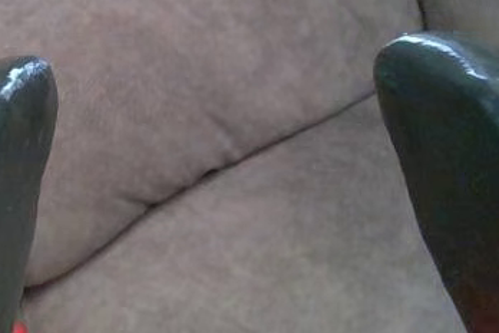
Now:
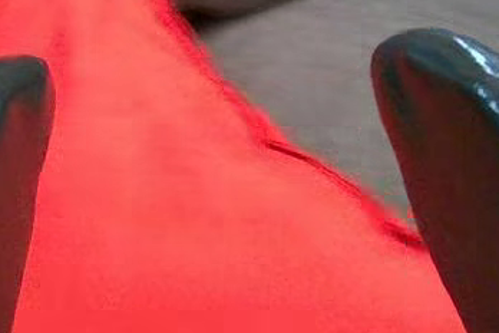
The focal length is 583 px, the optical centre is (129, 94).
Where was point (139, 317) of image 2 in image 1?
out of view
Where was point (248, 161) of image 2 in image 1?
out of view
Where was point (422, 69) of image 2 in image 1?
on the gripper
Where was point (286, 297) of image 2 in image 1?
out of view
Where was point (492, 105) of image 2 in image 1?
on the gripper
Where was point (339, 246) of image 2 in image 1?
out of view
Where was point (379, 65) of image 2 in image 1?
on the gripper
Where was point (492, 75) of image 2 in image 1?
on the gripper
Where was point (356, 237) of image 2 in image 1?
out of view
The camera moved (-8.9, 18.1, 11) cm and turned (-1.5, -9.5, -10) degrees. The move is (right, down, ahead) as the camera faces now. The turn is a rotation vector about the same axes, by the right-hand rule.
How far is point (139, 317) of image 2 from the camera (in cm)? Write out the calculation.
Match in image 1: out of view, so can't triangulate
Depth ≈ 18.1 cm
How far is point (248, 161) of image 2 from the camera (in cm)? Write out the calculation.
Match in image 1: out of view, so can't triangulate
Depth ≈ 20.5 cm
